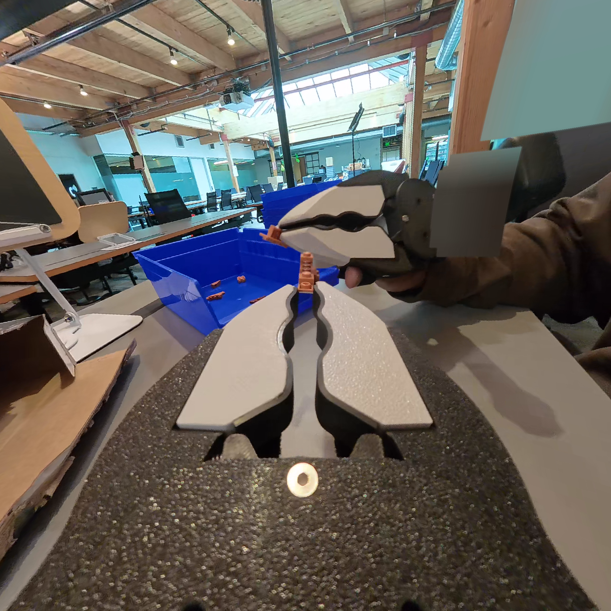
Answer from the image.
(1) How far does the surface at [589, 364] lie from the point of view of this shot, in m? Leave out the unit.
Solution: 0.236
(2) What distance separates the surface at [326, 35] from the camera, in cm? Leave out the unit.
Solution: 449.2
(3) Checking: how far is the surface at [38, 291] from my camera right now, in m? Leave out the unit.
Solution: 3.035
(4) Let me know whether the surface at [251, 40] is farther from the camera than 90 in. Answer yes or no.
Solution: Yes.
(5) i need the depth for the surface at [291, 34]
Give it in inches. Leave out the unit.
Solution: 175.1
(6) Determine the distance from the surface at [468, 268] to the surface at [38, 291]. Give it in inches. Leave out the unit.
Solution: 170.4
